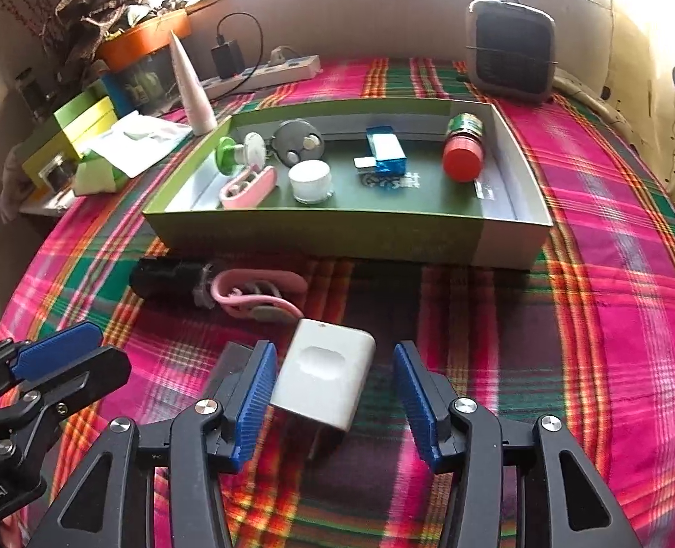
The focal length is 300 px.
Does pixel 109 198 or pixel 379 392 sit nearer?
pixel 379 392

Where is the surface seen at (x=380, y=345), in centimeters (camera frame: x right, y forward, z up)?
(2.0, 13.5, -3.3)

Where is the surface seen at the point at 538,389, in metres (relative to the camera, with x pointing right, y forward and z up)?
(0.091, 0.107, -0.052)

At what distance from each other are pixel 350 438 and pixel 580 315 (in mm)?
133

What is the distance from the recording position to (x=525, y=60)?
0.24m

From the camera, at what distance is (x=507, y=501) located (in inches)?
3.18

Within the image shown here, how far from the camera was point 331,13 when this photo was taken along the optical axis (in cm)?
41.8

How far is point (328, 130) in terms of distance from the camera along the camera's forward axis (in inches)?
9.78

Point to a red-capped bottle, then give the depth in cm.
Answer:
(464, 152), 17.0 cm

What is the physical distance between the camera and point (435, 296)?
146mm

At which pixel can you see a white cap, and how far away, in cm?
[310, 181], 18.4 cm

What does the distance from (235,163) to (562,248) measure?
0.25 m

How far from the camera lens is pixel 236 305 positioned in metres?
0.14

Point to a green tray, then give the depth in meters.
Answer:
(325, 238), 0.156 meters

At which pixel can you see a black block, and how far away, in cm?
(168, 279), 15.0 cm

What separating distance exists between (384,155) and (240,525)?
0.747 ft

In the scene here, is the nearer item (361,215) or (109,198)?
(361,215)

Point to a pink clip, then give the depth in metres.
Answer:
(256,297), 0.139 metres

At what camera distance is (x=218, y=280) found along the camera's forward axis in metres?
0.15

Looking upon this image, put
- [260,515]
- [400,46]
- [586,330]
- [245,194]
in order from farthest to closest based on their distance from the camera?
[400,46]
[245,194]
[586,330]
[260,515]

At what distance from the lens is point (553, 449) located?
0.172 feet

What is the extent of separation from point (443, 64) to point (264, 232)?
1.518 feet

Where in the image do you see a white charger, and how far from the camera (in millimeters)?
(327, 377), 110 millimeters
